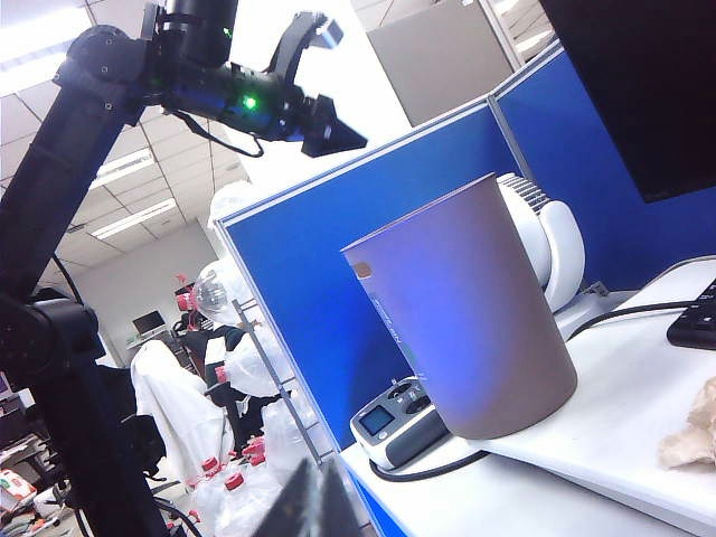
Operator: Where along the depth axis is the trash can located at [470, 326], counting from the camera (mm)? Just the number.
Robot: 522
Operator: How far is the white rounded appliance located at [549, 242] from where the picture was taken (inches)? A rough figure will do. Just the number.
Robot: 30
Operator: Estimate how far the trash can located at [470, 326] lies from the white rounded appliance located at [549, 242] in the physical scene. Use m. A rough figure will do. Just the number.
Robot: 0.32
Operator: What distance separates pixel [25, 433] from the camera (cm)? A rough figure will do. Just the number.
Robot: 463
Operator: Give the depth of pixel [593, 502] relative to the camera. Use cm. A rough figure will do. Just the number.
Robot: 47
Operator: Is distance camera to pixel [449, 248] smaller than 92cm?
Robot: yep
